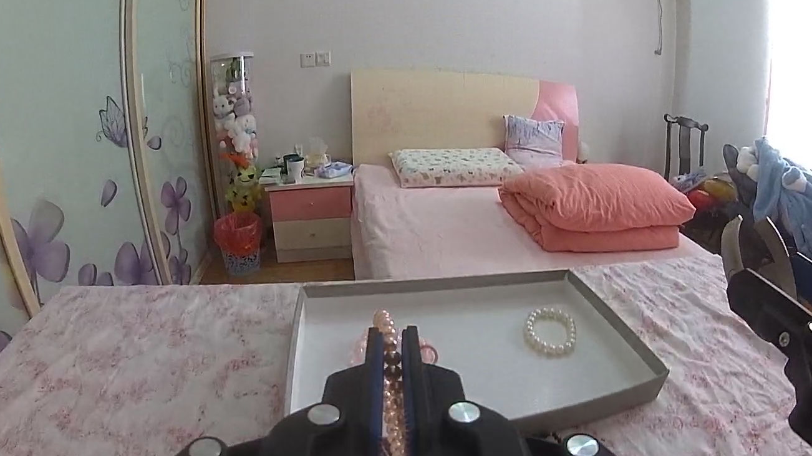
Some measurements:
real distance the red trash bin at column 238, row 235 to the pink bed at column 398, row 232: 930mm
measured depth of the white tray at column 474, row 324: 398mm
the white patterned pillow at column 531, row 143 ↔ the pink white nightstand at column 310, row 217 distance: 1358mm
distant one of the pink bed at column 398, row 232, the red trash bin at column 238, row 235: The red trash bin
